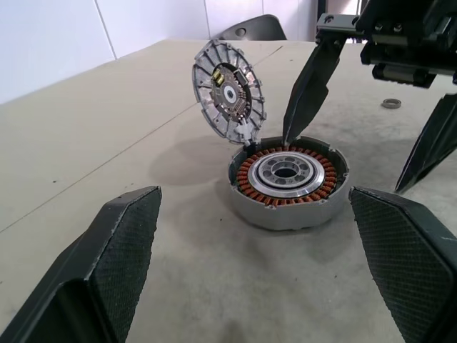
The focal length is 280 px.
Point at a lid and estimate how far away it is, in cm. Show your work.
Position in the image: (226, 82)
Opposite edges: (204, 46), (253, 139)
Apparent span = √((253 - 204)² + (139 - 46)²) = 105 px
Physical span ≈ 8.4 cm
Distance = focal length · physical span / apparent span = 280 · 8.4 / 105 = 22.4 cm
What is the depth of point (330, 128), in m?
0.288
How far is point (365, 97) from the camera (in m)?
0.335
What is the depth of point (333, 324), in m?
0.139
